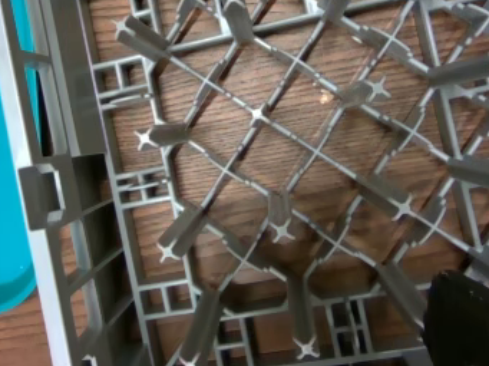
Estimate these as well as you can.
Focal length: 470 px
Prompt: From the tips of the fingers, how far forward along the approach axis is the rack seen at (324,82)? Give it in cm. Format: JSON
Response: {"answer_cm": 18.8}

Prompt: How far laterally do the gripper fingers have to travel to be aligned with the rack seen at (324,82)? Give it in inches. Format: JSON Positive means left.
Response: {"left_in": -2.8}

